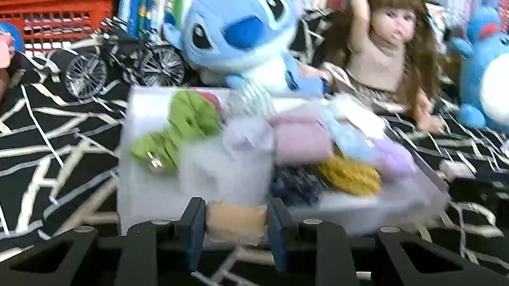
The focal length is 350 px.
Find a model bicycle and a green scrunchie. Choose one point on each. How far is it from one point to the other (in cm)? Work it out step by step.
Model bicycle: pixel (120, 64), depth: about 45.5 cm
Green scrunchie: pixel (176, 125), depth: about 28.6 cm
Gap across the image: about 13.5 cm
Depth gap = 45.5 - 28.6 = 16.9 cm
Straight-line distance = sqrt(gap across the image^2 + depth gap^2) = sqrt(13.5^2 + 16.9^2) = 21.6 cm
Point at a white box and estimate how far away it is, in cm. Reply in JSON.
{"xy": [150, 196], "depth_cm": 28.3}
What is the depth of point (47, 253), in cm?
7.9
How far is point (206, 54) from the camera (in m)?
0.426
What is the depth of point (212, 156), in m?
0.272
